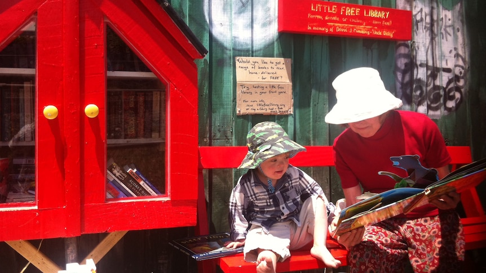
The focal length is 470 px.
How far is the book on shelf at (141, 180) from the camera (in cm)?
226.0
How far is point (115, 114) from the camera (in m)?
2.195
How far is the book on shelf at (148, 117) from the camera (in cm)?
225.4
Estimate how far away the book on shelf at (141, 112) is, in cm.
224.0
